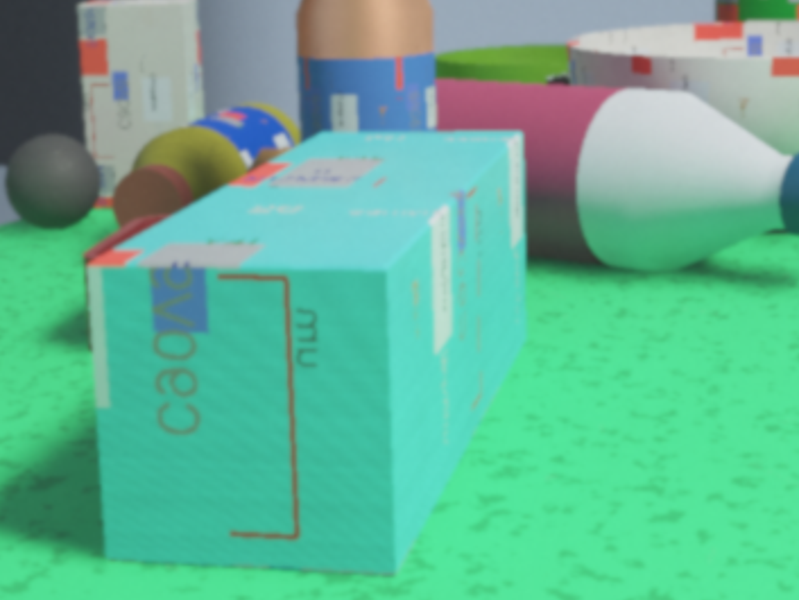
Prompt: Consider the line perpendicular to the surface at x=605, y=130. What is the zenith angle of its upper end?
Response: About 49°.

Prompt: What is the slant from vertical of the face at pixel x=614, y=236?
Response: About 30°.

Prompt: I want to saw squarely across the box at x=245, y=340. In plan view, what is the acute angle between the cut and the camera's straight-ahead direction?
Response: About 78°.

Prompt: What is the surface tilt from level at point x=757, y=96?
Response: About 83°.

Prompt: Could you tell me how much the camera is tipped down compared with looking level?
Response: About 13°.

